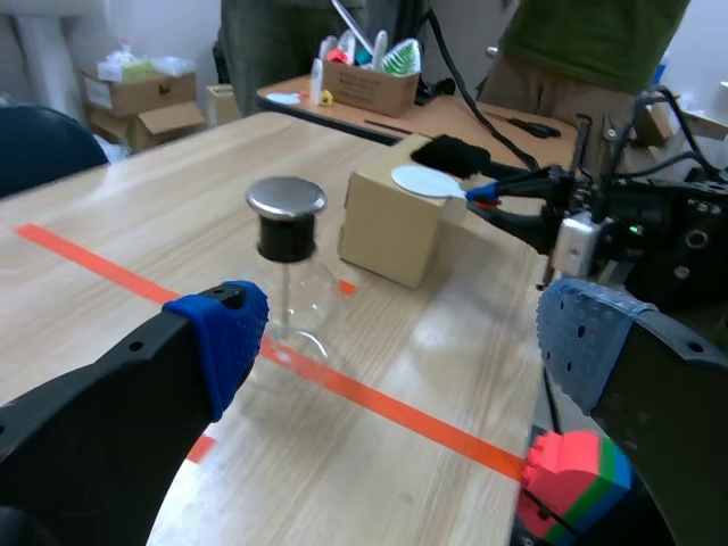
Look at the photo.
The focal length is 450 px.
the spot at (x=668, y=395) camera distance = 8 centimetres
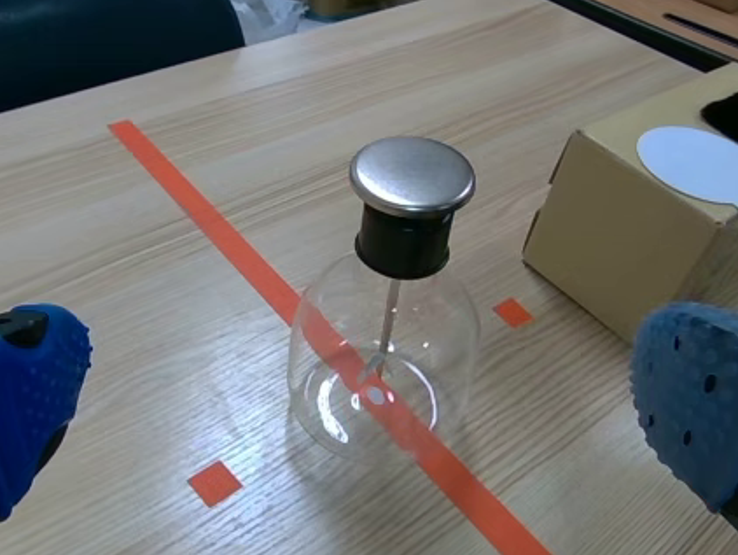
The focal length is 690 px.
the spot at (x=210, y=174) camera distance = 51 centimetres
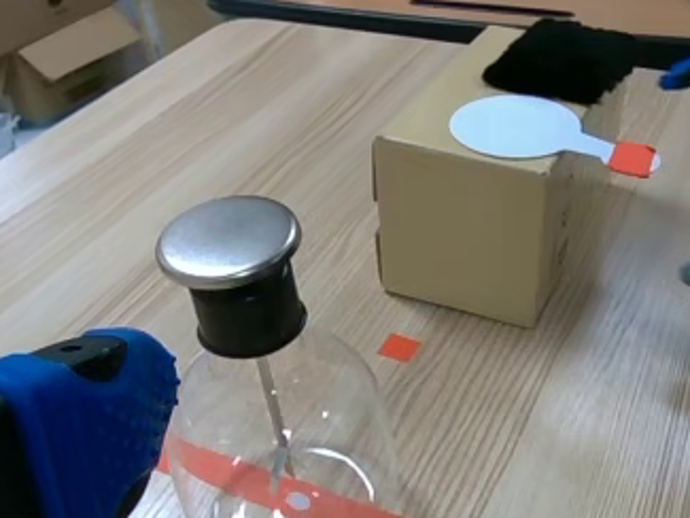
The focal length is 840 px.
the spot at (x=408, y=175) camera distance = 45 centimetres
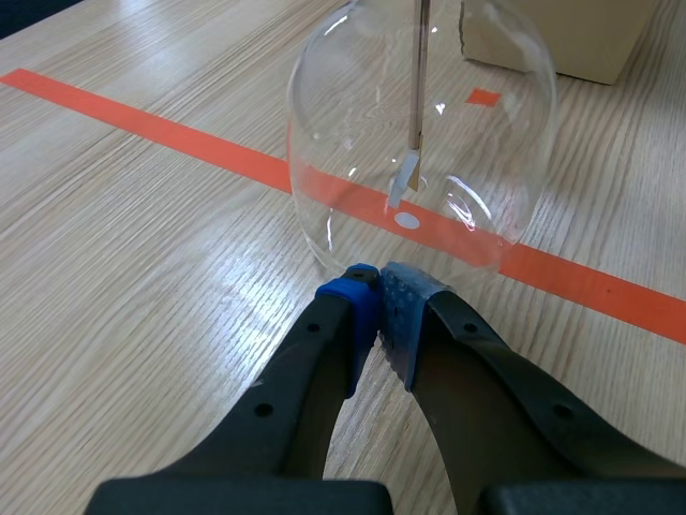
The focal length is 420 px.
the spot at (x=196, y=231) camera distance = 20 centimetres
